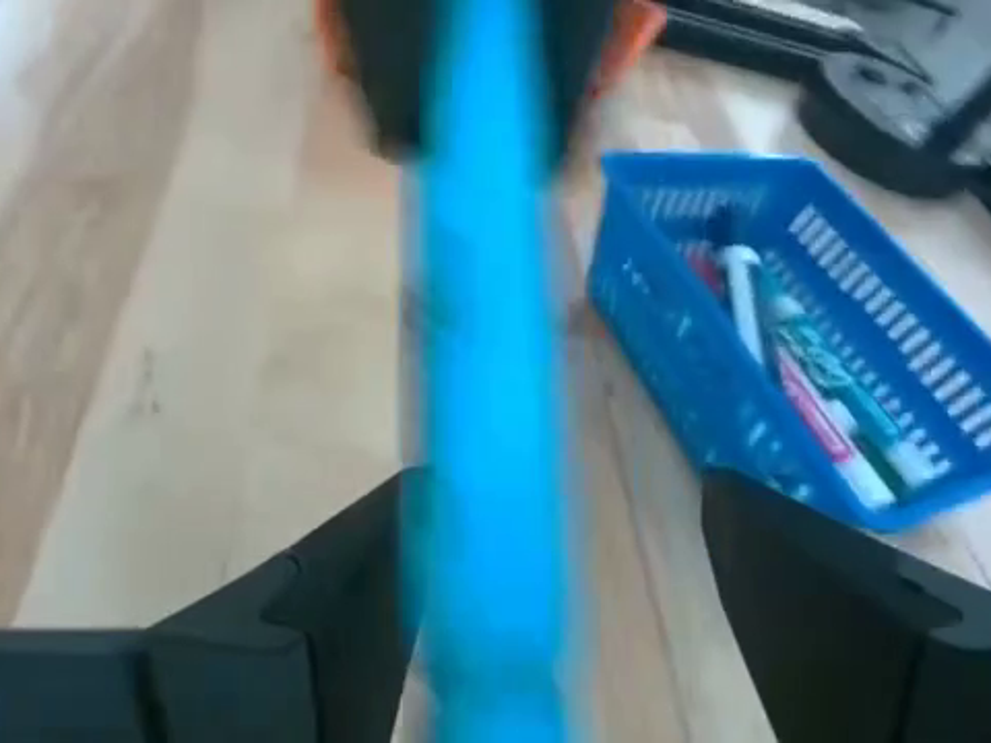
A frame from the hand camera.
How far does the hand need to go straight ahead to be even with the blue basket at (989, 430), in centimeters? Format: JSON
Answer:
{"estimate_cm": 11.7}
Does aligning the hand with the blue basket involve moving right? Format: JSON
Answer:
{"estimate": true}
